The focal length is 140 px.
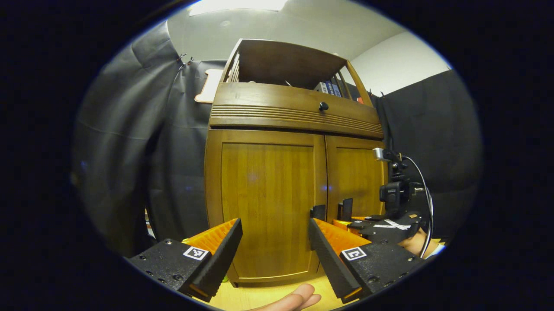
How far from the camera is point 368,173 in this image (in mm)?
209

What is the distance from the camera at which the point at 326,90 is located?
0.431 m

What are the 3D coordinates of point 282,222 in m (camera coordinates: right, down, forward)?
(0.007, 0.095, 0.159)

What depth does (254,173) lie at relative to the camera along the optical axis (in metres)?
0.160

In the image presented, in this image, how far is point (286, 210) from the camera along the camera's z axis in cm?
16.3

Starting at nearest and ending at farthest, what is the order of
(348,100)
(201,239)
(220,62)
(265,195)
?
(201,239) → (265,195) → (348,100) → (220,62)

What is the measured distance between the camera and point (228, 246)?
86 mm

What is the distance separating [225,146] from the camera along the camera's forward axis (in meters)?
0.157

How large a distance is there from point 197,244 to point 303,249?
0.511 ft

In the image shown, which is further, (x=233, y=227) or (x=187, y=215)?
(x=187, y=215)

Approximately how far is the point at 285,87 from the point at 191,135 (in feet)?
1.622

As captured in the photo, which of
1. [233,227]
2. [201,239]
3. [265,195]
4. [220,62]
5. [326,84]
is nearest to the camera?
[201,239]

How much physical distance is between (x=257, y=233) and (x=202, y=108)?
2.035ft

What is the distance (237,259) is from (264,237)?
2.41 inches

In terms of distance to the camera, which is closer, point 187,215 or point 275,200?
point 275,200

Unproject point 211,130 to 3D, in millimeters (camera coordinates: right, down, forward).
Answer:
(-81, -38, 155)

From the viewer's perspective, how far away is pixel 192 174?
48.8cm

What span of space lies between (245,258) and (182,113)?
680 millimetres

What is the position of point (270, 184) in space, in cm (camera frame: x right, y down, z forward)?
(-0.8, 3.7, 16.2)

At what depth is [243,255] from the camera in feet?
0.459

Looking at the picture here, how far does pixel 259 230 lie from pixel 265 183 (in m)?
0.071

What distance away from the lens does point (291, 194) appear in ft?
0.547

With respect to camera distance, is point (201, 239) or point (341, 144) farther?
point (341, 144)
